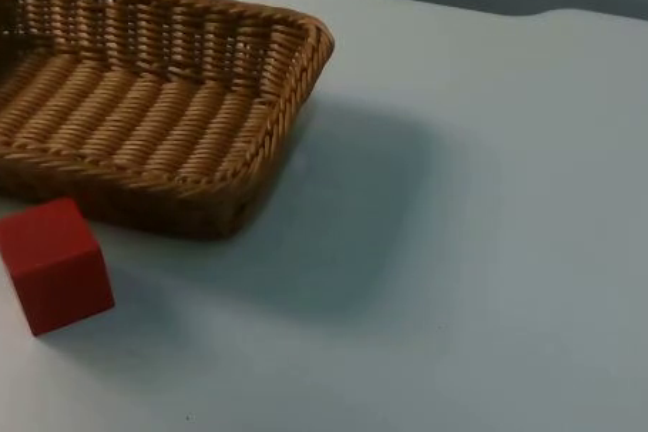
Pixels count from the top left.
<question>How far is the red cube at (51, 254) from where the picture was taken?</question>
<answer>Looks like 47 centimetres.</answer>
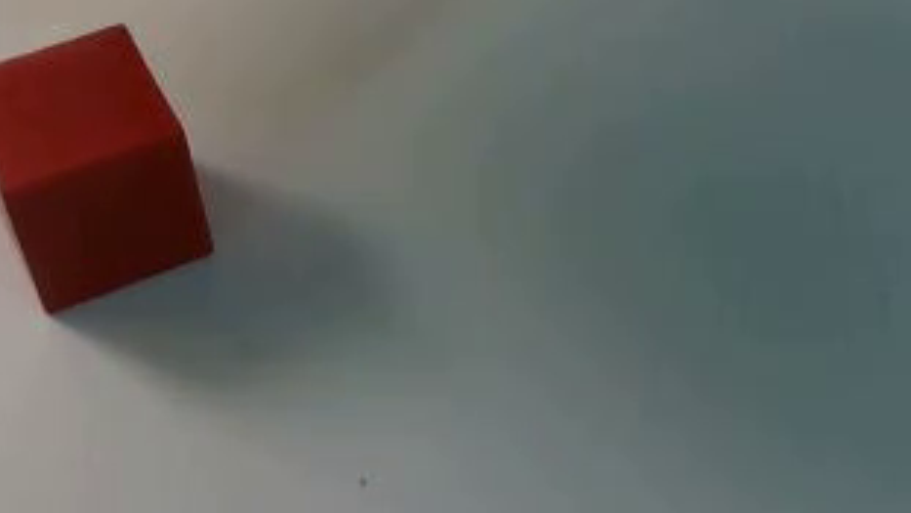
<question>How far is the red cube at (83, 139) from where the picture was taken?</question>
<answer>Looks like 47 centimetres.</answer>
